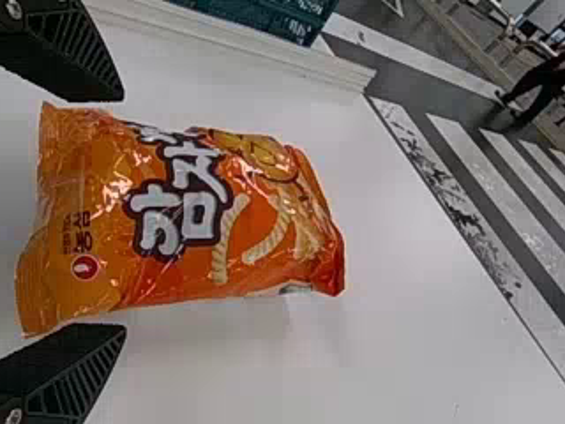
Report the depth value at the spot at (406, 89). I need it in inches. 136.6 inches
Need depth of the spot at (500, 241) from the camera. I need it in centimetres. 253.1 centimetres
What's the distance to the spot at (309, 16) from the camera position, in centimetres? 58.0 centimetres
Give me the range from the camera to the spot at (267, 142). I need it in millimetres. 328 millimetres
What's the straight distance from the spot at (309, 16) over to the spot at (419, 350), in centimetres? 48.6 centimetres
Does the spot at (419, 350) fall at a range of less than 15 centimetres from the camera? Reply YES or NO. NO
